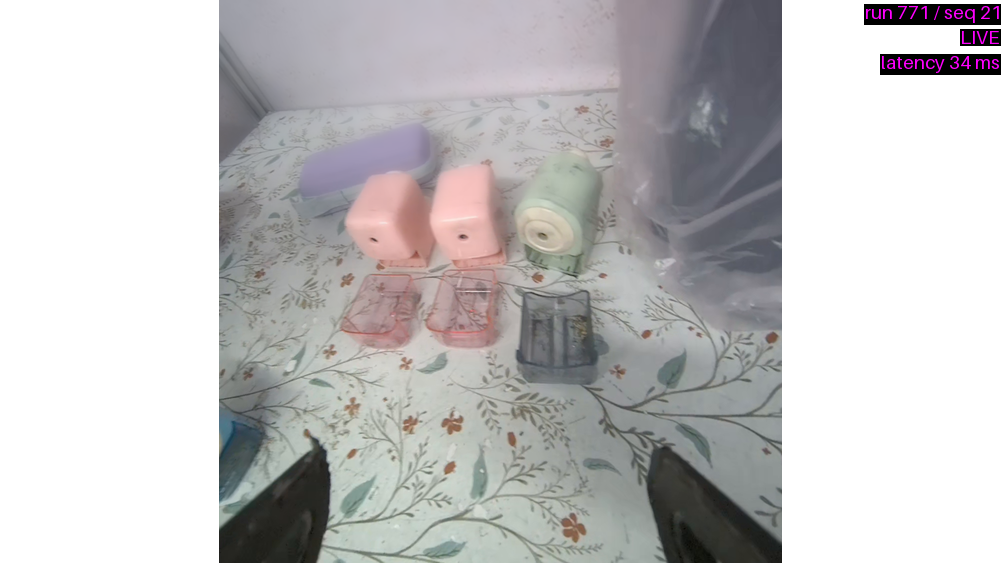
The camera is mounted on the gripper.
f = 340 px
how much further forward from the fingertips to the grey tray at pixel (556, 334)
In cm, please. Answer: About 17.5 centimetres
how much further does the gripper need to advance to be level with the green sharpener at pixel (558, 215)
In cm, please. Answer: About 17.7 centimetres
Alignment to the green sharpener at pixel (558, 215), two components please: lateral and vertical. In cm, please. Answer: Right: 4.7 centimetres, up: 1.9 centimetres
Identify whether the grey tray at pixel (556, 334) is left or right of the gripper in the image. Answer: Right
